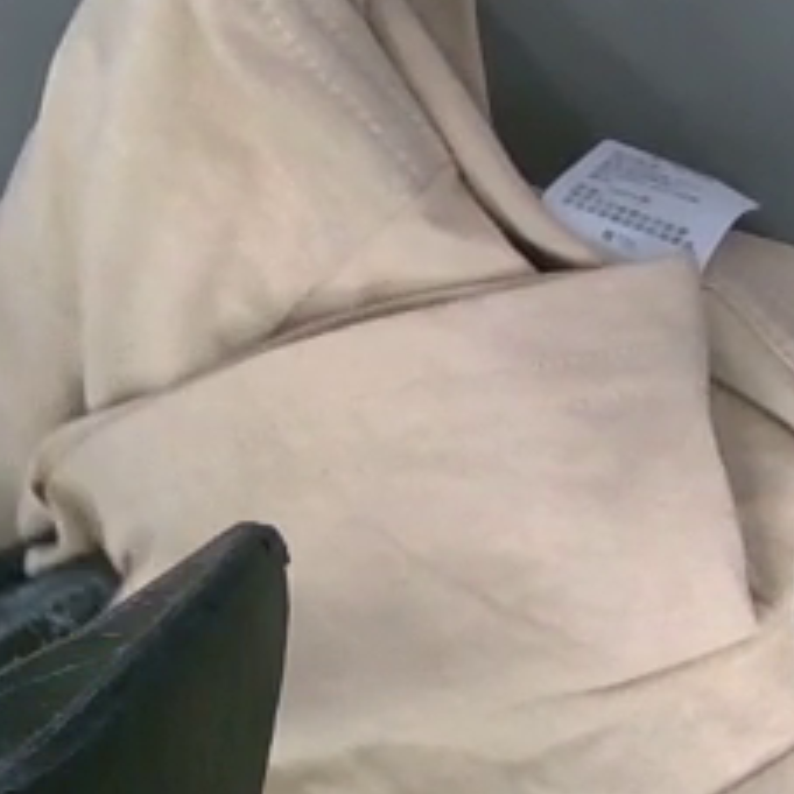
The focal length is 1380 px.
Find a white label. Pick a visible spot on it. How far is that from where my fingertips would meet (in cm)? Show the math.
Where the fingertips would meet: pixel (539, 551), depth ~ 14.9 cm
White label: pixel (624, 197), depth ~ 23.2 cm
Forward = object depth - fingertip depth = 23.2 - 14.9 = 8.3 cm
Right of the fingertips ~ 1.2 cm
Down from the fingertips ~ -4.8 cm
Total distance = sqrt(forward**2 + right**2 + down**2) = sqrt(8.3**2 + 1.2**2 + (-4.8)**2) = 9.7 cm
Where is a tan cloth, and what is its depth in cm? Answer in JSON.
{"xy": [267, 285], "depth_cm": 24.8}
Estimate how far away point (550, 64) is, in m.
0.249
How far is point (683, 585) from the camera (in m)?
0.240
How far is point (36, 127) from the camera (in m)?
0.258
